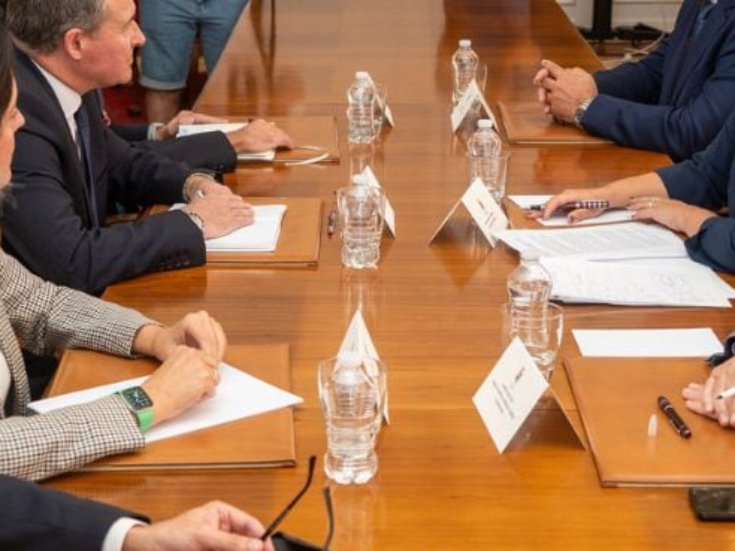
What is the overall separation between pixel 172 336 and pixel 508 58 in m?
2.73

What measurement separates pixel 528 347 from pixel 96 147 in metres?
1.30

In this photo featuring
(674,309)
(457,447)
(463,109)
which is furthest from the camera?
(463,109)

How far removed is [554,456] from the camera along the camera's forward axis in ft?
6.57

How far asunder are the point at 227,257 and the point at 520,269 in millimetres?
588

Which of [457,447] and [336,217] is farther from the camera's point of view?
[336,217]

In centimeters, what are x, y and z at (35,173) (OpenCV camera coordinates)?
(-58, -18, 283)

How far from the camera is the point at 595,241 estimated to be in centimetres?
295

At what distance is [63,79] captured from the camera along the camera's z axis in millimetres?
3054

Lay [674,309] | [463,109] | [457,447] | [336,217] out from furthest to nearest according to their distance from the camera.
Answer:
[463,109], [336,217], [674,309], [457,447]

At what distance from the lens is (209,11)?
574cm

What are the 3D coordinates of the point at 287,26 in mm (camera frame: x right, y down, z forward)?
(-272, -850, 5536)

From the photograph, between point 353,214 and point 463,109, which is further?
point 463,109

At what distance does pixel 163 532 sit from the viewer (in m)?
1.67

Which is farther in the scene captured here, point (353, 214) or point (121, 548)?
point (353, 214)

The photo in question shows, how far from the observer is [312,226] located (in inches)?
120

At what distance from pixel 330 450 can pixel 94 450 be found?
0.29m

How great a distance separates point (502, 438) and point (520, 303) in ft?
1.30

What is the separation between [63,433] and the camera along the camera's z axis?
195cm

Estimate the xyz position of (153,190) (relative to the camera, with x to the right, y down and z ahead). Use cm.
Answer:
(-45, -18, 341)

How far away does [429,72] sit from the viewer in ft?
15.3

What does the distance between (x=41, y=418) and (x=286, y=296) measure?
2.49 ft

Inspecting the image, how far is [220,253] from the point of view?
9.43 feet
